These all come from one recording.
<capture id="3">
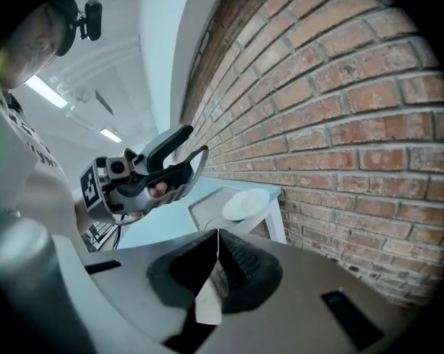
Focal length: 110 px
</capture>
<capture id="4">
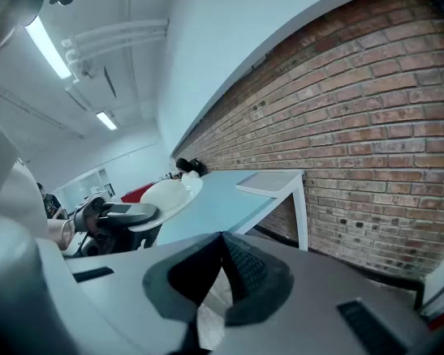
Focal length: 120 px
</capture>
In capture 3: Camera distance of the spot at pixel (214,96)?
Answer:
About 46.2 centimeters.
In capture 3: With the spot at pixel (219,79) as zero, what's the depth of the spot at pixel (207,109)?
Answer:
About 19.3 centimeters.
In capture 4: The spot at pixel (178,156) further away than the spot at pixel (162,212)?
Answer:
Yep.
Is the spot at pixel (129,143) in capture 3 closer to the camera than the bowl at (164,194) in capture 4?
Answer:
Nope.
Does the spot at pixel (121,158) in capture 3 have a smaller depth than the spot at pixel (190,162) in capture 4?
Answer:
Yep.
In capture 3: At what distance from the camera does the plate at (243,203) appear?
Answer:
About 35.4 centimeters.
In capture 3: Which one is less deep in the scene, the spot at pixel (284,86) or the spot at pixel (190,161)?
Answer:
The spot at pixel (190,161).
